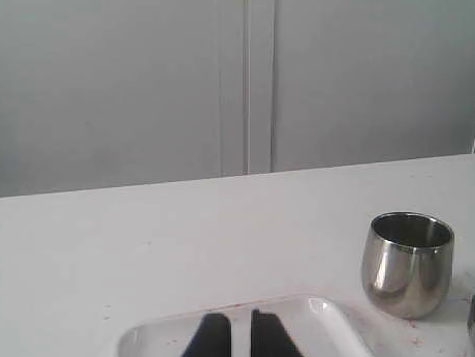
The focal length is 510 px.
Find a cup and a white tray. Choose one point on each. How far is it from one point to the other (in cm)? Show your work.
Cup: at (407, 257), depth ~ 45.1 cm
White tray: at (324, 335), depth ~ 46.0 cm
Offset across the image ~ 10.1 cm
Depth offset = 46.0 - 45.1 = 0.9 cm
Total distance = sqrt(offset across the image**2 + depth offset**2) = sqrt(10.1**2 + 0.9**2) = 10.1 cm
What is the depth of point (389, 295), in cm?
47.2
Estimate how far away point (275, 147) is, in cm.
107.8
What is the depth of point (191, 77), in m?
0.983
